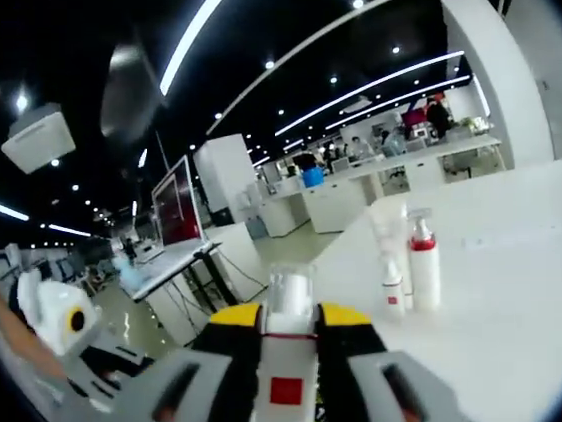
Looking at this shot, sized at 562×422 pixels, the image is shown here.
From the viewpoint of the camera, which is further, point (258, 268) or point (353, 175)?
point (353, 175)

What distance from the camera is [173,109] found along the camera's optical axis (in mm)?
2979

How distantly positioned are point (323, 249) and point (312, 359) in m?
2.627

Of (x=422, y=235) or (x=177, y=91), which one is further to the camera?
(x=177, y=91)

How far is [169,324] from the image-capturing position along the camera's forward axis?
4.662ft

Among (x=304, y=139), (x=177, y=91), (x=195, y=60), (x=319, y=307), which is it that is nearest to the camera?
(x=319, y=307)

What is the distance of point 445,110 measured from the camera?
8.703ft

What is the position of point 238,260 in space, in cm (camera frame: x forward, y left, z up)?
(197.6, 41.5, -48.2)

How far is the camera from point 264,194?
13.800ft

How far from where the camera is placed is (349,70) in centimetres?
341.0

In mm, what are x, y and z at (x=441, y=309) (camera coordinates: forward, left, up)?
(227, -249, -155)

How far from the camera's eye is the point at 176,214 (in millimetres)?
590

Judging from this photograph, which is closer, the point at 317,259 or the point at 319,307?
the point at 319,307

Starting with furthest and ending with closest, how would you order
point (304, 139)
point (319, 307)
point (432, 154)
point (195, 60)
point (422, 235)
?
point (304, 139) > point (195, 60) > point (432, 154) > point (422, 235) > point (319, 307)

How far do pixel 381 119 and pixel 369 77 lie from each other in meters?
1.173

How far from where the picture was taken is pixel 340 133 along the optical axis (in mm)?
5176

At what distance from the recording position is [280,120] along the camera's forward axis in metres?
5.292

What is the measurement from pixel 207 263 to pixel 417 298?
0.656 m

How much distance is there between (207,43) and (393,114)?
14.667 ft

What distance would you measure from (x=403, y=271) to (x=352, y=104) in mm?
5744

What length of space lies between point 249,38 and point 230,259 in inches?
104.64

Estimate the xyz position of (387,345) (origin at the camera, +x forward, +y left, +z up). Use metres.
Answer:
(0.226, -0.151, -0.194)

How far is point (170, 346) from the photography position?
150.3 cm
